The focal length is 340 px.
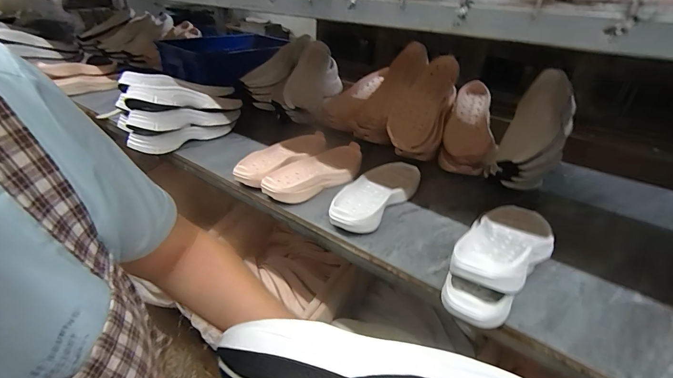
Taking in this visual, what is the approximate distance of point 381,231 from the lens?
2.057ft

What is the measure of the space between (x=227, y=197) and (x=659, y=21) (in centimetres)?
128.6

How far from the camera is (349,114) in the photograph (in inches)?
37.83

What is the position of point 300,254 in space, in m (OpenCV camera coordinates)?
(-0.138, 0.256, 1.313)

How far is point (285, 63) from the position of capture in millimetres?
1090

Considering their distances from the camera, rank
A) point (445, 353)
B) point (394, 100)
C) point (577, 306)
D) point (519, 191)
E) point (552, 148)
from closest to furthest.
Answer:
point (445, 353) < point (577, 306) < point (552, 148) < point (519, 191) < point (394, 100)

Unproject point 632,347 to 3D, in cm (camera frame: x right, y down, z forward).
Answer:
(37.7, 20.2, 43.0)

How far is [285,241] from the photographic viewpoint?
1.34m

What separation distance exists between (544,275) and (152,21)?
1.93 meters

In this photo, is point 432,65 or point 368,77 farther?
point 368,77

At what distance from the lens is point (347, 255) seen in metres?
0.59

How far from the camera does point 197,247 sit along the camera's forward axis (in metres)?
0.38

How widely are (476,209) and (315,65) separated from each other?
67.1 cm

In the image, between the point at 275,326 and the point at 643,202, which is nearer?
the point at 275,326

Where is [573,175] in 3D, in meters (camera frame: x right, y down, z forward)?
(0.594, -0.034, 0.843)

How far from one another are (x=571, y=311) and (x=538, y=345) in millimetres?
80

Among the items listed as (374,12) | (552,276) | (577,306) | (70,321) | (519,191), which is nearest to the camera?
(70,321)

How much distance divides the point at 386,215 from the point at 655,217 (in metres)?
0.55

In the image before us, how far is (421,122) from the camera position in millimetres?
765

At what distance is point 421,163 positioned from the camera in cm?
83.9

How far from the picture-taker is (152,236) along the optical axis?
0.31 meters

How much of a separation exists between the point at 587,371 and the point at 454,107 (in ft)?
2.27
